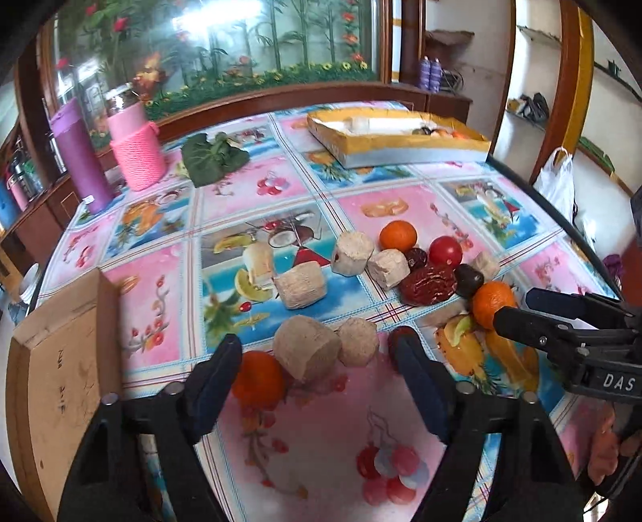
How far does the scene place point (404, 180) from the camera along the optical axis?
0.938 ft

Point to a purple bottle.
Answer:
(80,157)

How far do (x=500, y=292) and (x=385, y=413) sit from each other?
113 mm

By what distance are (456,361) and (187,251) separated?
248 millimetres

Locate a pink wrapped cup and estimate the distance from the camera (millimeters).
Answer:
(137, 157), 278 millimeters

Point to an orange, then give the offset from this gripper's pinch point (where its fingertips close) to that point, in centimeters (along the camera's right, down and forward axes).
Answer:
(257, 380), offset (-3.3, 2.3, -1.1)

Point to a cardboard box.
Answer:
(60, 361)

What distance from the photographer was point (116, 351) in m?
0.145

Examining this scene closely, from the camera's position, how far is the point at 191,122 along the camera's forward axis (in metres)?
0.900

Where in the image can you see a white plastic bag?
(556, 181)

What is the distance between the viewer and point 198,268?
0.203 m

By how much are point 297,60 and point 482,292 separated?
1372mm

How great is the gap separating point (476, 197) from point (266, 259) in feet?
0.893

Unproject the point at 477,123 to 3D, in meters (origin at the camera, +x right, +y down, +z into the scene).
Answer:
(1.027, -0.954, 1.148)

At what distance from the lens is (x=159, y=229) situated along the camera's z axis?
0.243m

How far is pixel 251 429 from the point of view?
12.0cm

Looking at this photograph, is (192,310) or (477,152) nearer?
(192,310)

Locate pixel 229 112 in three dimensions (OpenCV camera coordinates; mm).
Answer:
(-429, -750, 940)

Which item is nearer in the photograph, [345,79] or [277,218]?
[277,218]

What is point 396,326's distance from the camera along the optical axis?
0.162m

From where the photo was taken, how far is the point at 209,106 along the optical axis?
0.881 meters

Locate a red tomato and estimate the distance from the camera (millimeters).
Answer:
(445, 251), 174 millimeters
